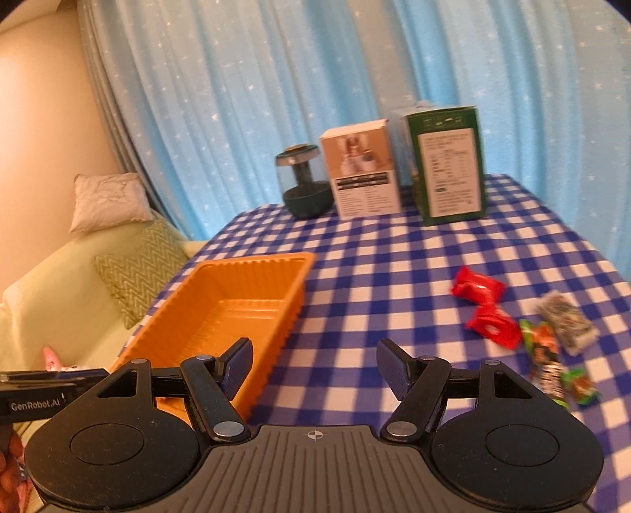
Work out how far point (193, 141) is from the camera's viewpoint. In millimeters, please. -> 1130 mm
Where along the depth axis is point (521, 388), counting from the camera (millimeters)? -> 65 mm
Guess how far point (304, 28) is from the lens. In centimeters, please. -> 62.9 cm
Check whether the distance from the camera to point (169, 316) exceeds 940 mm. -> No
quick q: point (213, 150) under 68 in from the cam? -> Yes
